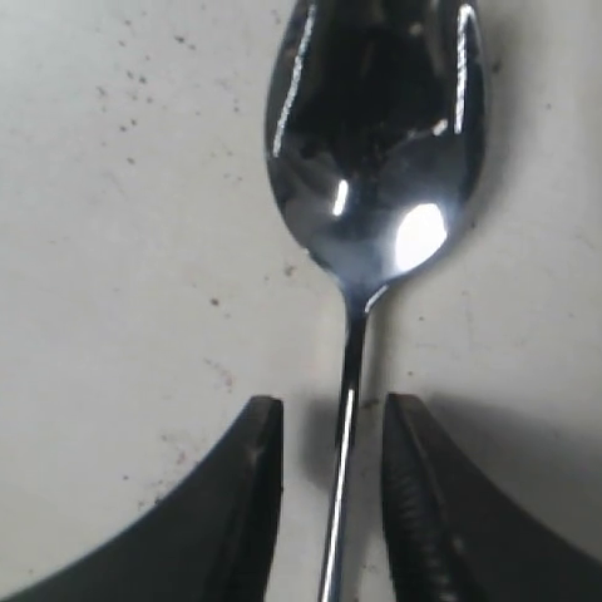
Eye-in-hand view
Q: Along the line the hand is pointing, how far ahead of the fingertips does the spoon at 376,107 lie in cm?
A: About 0.6 cm.
Q: sideways and vertical correction to aim the gripper at the spoon at 376,107 in cm?
A: 0.7 cm to the right; 6.2 cm up.
